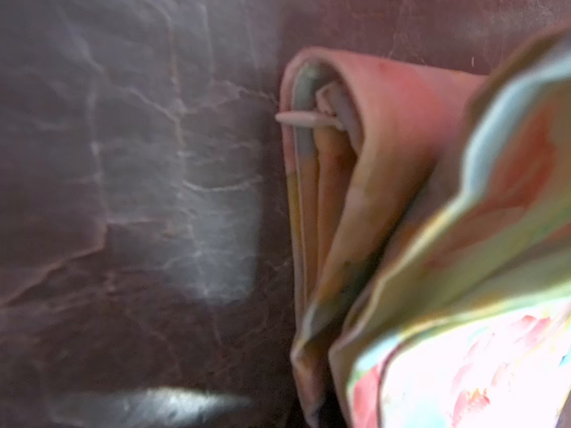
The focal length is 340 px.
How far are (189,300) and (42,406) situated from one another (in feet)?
0.095

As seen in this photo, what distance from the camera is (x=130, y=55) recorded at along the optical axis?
0.208 ft

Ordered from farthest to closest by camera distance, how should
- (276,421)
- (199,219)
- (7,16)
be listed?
(276,421), (199,219), (7,16)

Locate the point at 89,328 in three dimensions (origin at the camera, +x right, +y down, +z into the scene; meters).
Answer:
(-0.036, 0.020, 0.067)

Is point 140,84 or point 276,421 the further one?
point 276,421

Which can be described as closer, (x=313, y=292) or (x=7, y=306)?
(x=7, y=306)

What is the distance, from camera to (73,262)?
0.209 feet

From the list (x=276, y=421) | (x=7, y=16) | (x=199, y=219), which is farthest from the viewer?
(x=276, y=421)

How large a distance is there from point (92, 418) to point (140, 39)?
6.7 cm

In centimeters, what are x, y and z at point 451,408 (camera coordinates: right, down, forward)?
(5.5, 6.0, 10.9)

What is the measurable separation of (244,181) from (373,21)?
0.185 feet

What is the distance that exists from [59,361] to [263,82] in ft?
0.211

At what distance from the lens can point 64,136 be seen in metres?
0.060

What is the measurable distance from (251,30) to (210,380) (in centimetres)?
7.5

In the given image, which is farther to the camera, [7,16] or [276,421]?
[276,421]

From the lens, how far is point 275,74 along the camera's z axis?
3.14 inches

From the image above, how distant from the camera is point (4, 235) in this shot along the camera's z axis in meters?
0.058

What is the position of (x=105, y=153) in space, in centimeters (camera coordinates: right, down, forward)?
(-3.1, -1.0, 6.4)

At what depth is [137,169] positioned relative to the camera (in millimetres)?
67

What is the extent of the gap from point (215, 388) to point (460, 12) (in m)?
0.136

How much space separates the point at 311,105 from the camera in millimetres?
81

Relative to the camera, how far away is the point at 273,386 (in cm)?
9.5

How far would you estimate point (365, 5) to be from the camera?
0.092 m
